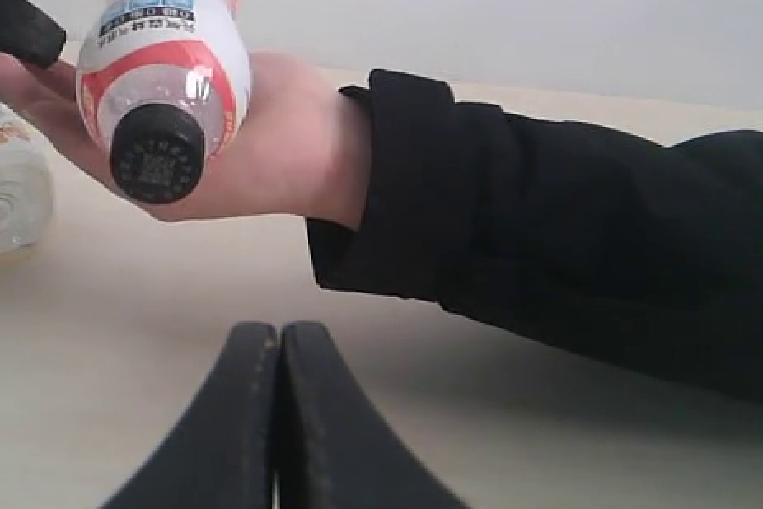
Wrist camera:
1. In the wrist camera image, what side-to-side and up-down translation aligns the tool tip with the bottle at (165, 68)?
Move the gripper 2.9 cm left and 1.5 cm up.
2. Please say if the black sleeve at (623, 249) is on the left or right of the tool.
Pretty sure it's right.
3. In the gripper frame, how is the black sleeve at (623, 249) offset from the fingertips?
The TCP reaches the black sleeve at (623, 249) after a tool-frame translation of 12.6 cm right, 6.1 cm down and 15.8 cm forward.
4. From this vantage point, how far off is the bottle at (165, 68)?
It's about 23.1 cm away.
